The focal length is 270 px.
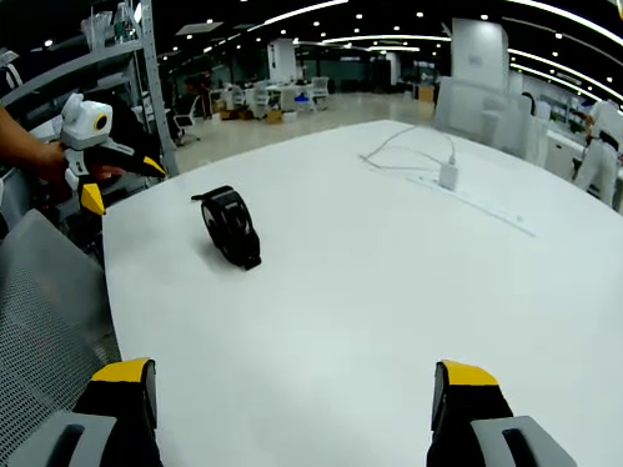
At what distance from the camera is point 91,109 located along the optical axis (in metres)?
0.241

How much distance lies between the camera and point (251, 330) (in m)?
0.244

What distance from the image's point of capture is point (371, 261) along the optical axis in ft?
1.064

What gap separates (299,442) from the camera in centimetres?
15.5

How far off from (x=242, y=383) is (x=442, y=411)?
175 mm

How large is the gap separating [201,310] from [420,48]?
6.357 m

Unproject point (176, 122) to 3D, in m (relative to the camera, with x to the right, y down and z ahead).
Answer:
(-2.080, -1.735, 3.487)

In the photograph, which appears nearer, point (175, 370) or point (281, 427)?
point (281, 427)

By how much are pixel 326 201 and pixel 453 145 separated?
0.600 metres

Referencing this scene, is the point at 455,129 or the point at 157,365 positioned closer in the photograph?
the point at 157,365

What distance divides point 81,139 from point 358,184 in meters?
0.486

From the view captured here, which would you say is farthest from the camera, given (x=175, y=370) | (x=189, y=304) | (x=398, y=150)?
(x=398, y=150)

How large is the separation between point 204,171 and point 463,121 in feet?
3.464

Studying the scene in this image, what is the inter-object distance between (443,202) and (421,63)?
19.378ft

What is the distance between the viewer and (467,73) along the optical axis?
11.108ft

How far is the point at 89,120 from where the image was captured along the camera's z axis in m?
0.244

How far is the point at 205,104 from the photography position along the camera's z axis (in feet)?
14.966

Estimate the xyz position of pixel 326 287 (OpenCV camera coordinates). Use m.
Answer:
(0.017, 0.061, 0.291)

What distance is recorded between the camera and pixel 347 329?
24.5 cm

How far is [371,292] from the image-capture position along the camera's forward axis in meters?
0.283

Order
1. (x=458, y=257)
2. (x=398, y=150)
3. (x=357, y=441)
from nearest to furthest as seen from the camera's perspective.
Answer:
(x=357, y=441), (x=458, y=257), (x=398, y=150)

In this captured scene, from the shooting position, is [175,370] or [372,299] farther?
[372,299]

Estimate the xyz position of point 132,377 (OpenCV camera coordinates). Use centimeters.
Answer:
(-7.2, 6.0, 7.8)
